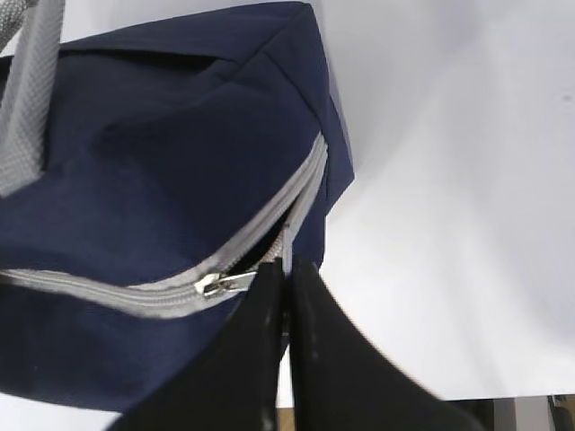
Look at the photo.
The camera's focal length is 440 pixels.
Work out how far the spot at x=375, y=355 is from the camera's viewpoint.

about 7.6 cm

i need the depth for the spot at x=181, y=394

about 6.4 cm

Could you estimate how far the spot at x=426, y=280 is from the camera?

about 34.2 cm

